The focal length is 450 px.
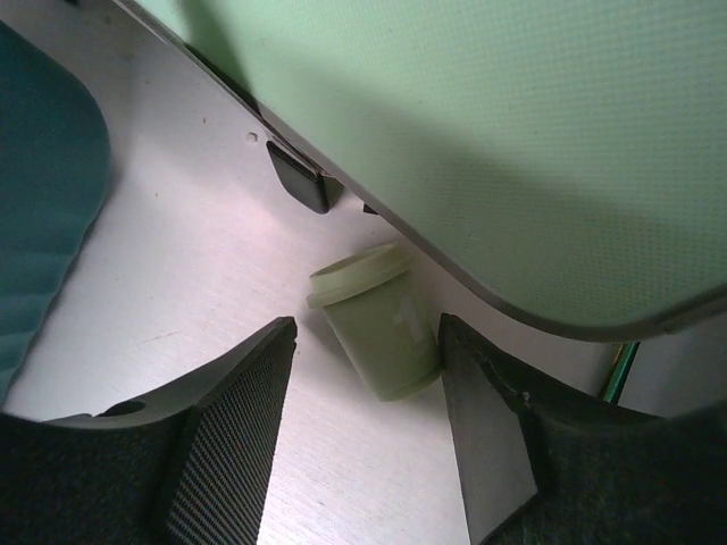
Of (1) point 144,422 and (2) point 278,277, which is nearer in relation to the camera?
(1) point 144,422

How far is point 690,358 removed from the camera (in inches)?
5.37

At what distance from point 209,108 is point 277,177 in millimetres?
37

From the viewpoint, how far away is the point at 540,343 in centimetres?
14.3

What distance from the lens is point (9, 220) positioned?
0.124 m

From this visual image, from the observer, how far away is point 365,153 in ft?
0.298

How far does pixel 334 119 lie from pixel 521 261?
0.151 feet

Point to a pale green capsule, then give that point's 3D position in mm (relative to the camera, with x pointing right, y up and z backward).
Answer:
(375, 335), at (2, -16, -121)

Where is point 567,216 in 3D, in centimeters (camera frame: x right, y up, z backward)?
(3.1, 0.9, -6.9)

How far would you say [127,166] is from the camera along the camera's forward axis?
16.6cm

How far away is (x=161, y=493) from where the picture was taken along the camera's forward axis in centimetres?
6.1

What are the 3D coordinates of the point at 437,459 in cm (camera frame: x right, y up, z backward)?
(2.3, -6.1, -14.6)

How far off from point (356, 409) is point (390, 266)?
58 mm

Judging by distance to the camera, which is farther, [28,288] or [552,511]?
[28,288]

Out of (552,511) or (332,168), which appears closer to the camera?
(552,511)

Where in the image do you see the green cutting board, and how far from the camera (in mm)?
[511, 136], 65 mm

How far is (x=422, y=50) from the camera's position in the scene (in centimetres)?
6.4

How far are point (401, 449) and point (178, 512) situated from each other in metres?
0.093

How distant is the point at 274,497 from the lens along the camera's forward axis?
15.4 centimetres
